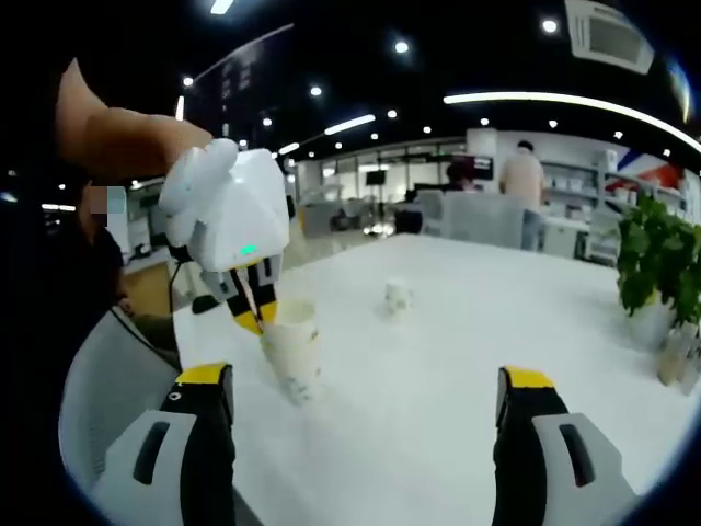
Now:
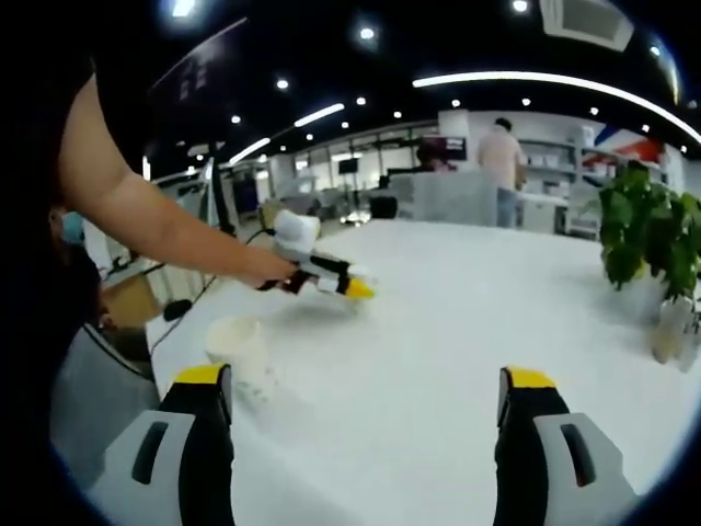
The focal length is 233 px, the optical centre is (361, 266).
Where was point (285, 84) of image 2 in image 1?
[318, 91]
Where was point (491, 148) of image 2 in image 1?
[516, 169]
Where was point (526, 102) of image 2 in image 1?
[553, 124]
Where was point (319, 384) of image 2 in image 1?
[353, 385]
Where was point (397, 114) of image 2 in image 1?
[426, 129]
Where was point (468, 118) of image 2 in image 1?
[496, 138]
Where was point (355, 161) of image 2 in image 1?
[382, 173]
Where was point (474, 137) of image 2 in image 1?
[501, 157]
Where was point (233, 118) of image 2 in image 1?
[265, 121]
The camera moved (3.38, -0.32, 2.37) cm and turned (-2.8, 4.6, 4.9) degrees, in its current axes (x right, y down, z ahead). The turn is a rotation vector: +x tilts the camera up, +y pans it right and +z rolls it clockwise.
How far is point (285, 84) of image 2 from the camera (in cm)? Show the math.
In image 1: (318, 91)
Lens distortion: too large to triangulate
Estimated depth ≈ 235.2 cm
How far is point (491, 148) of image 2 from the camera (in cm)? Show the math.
In image 1: (516, 169)
Lens distortion: too large to triangulate
Estimated depth ≈ 178.9 cm
